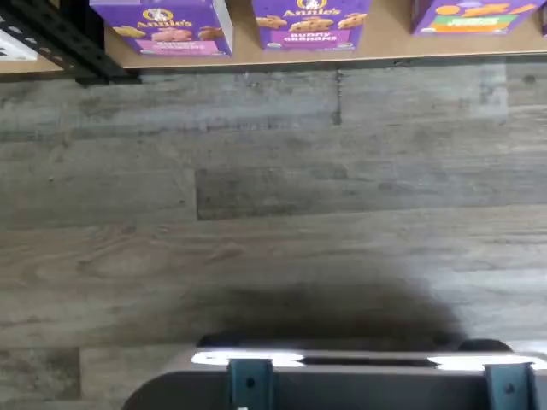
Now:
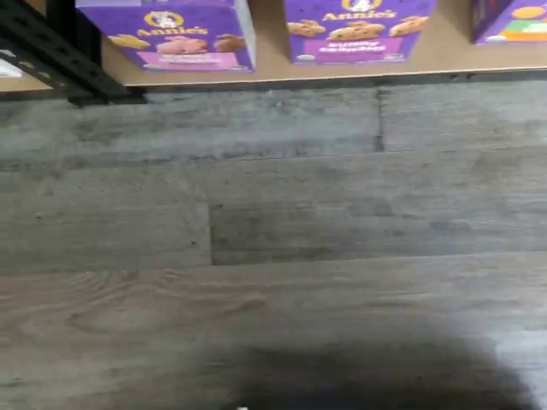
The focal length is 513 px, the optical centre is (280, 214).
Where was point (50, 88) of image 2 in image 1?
[61, 69]
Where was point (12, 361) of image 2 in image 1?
[28, 301]
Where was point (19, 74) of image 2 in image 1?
[35, 58]
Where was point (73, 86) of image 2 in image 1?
[80, 68]
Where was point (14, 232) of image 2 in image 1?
[29, 193]
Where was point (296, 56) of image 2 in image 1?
[266, 44]
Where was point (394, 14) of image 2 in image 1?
[339, 11]
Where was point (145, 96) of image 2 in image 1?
[141, 77]
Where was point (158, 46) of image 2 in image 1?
[153, 35]
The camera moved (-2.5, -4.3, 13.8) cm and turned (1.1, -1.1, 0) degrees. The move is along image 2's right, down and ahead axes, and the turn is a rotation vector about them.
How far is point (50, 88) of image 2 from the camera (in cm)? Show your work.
Match in image 1: (61, 69)
Lens distortion: small
With the camera's turn undone = (61, 69) rotated by (-1.1, 1.1, 0) degrees = (74, 81)
Shift in x = 74 - 50 = 24 px
Pixels from centre = 74 - 280 = -206 px
Depth = (focal length · move right - pixels from centre · move ahead) / shift = (513 · (-2.5) - (-206) · 13.8) / 24 = (-1282.5 - (-2842.8)) / 24 = 1560.3 / 24 = 65.0 cm
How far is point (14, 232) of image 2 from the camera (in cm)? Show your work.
Match in image 1: (29, 193)
Lens distortion: small
With the camera's turn undone = (29, 193) rotated by (-1.1, 1.1, 0) degrees = (41, 203)
Shift in y = 203 - 232 = -29 px
Pixels from centre = 203 - 214 = -11 px
Depth = (focal length · move down - pixels from centre · move ahead) / shift = (513 · (-4.3) - (-11) · 13.8) / (-29) = (-2205.9 - (-151.8)) / (-29) = -2054.1 / (-29) = 70.8 cm
